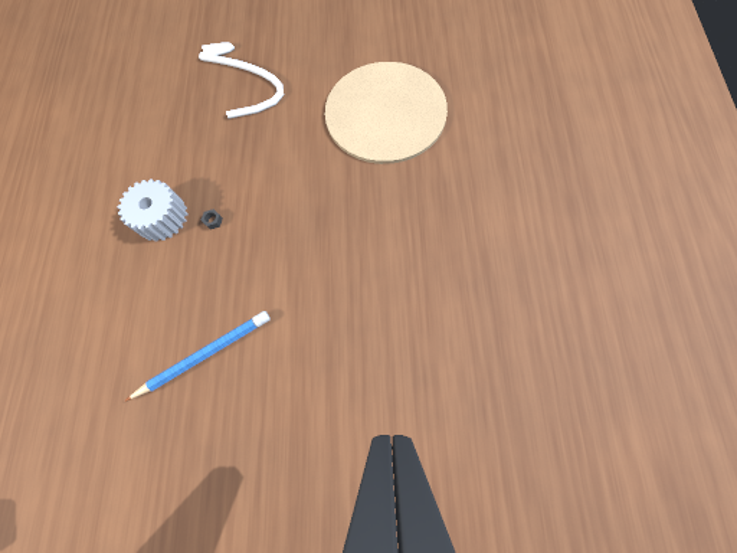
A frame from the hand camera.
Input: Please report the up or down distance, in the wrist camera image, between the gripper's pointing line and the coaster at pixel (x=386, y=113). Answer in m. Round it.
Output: 0.08 up
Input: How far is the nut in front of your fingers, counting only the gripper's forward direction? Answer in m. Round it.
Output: 0.20
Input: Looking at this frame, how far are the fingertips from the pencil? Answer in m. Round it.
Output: 0.18
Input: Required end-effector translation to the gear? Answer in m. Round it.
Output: 0.16 to the left, 0.02 up and 0.18 forward
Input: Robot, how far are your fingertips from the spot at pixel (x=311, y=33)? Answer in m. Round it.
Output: 0.37
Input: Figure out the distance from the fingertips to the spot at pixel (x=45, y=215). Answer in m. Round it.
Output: 0.34
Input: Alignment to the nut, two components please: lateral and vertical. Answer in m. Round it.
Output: 0.13 to the left and 0.01 up
